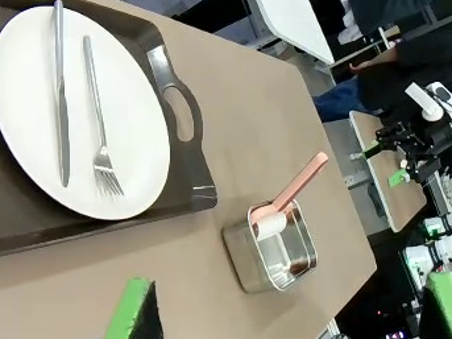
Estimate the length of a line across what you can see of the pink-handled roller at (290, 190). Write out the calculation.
Physical size ≈ 14.2 cm
Edge pixels: (251, 225), (327, 158)
Size in the image = √((327 − 251)² + (225 − 158)²) = 101 px
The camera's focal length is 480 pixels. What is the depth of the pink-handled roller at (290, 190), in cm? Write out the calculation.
Depth = focal length × physical size ÷ size in the image = 480 × 14.2 ÷ 101 = 67.5 cm
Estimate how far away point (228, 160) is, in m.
0.761
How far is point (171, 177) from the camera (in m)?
0.606
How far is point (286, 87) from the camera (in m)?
1.137
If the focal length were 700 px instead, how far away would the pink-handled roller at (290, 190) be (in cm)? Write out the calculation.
Depth = focal length × physical size ÷ size in the image = 700 × 14.2 ÷ 101 = 98.4 cm
